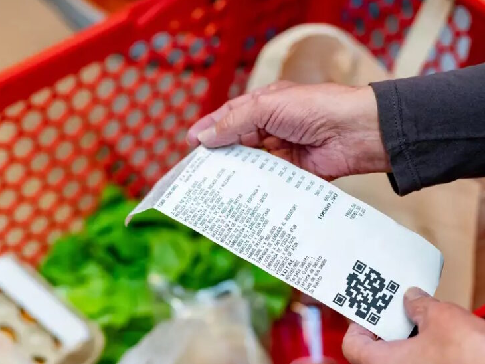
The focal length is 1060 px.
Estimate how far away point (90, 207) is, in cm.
115.6
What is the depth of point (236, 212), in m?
0.769
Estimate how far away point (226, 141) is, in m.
0.820
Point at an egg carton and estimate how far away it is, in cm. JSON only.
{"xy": [21, 335], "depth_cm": 100.0}
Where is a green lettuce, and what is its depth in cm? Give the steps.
Pixel: (128, 268)
Opposite edges: (42, 268), (288, 287)
Size in pixels = √((288 - 42)² + (287 - 268)²) = 247 px
True size ≈ 25.4 cm
Distance from the camera = focal length · true size / size in pixels = 1060 · 25.4 / 247 = 109.0 cm
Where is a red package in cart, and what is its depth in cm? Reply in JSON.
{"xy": [305, 343], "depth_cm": 104.5}
